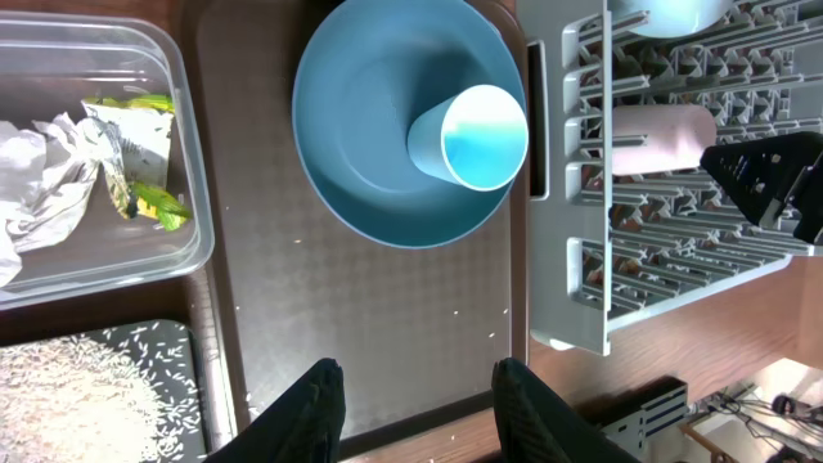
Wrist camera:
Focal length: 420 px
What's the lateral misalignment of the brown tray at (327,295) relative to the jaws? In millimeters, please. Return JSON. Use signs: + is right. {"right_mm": -76}
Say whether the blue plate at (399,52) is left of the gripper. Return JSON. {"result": true}
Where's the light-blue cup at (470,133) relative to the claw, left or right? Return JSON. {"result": "right"}
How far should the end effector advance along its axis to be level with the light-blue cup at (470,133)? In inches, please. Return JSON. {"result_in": 11.0}
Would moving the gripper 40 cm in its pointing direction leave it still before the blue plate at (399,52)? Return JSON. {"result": false}
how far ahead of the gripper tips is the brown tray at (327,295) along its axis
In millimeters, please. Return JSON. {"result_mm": 231}
